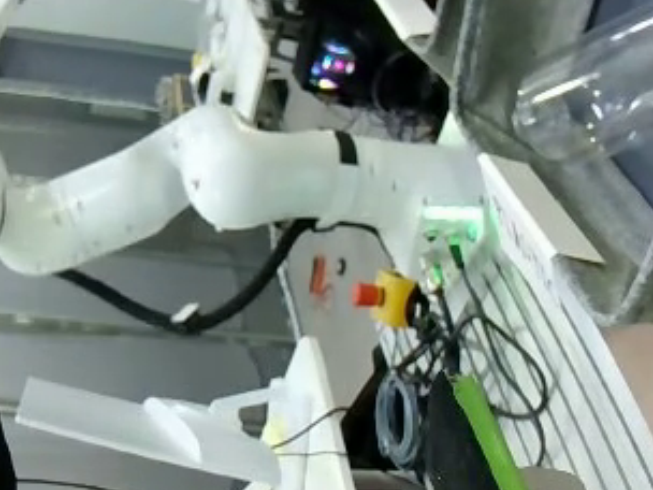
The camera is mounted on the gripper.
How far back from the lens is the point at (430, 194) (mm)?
Around 938 millimeters.

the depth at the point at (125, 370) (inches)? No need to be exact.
It's 156 inches away.

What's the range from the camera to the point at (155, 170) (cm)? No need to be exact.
Depth: 84 centimeters.

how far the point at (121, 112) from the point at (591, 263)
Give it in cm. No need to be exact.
Somewhere around 525 centimeters.

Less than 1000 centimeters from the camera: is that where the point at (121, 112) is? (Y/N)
Y

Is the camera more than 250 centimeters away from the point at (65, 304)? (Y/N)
Y

